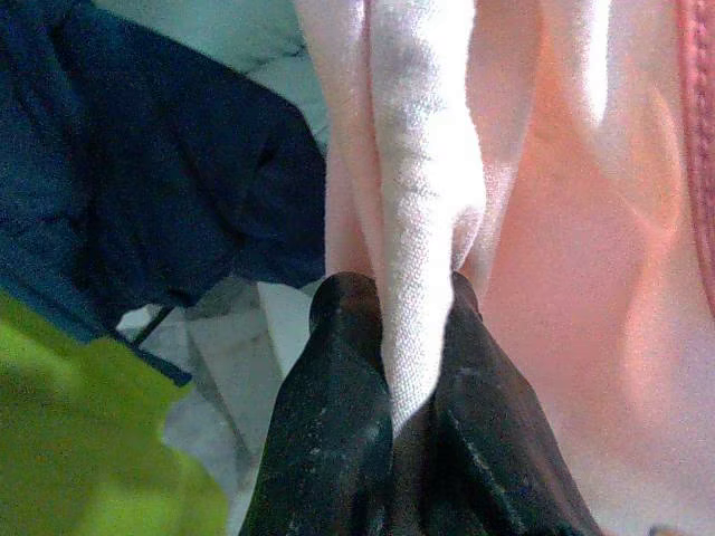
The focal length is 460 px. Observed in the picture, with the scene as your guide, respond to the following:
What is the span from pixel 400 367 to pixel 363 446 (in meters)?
0.012

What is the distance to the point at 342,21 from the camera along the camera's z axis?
0.062m

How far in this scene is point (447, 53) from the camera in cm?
6.0

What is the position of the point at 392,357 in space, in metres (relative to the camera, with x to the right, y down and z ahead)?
(0.004, 0.013, 0.063)

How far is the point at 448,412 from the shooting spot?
0.189 feet

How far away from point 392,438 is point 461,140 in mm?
43

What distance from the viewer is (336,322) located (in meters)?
0.065

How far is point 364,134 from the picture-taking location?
0.212 ft

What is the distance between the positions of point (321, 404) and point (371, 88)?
43 mm

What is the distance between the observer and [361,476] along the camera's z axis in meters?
0.056

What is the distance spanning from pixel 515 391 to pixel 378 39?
0.050 meters

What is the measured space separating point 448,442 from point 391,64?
0.050 meters

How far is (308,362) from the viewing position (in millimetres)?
63

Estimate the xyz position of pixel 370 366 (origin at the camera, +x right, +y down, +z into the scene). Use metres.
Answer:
(0.001, 0.014, 0.062)

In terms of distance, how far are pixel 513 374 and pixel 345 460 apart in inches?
1.02

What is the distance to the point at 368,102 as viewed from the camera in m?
0.064

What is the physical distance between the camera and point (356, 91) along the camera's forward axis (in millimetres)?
64

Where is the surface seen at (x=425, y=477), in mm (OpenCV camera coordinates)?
(9, 29, 63)
